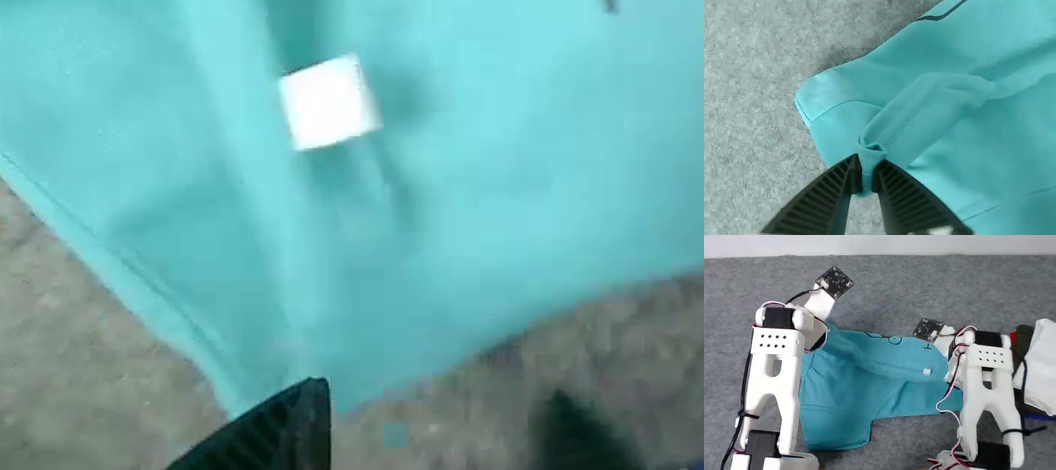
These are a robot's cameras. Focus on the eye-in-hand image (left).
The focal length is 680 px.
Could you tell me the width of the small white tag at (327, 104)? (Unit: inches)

0.8 inches

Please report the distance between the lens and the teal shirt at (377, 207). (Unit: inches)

7.2 inches

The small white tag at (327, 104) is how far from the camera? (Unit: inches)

6.6 inches

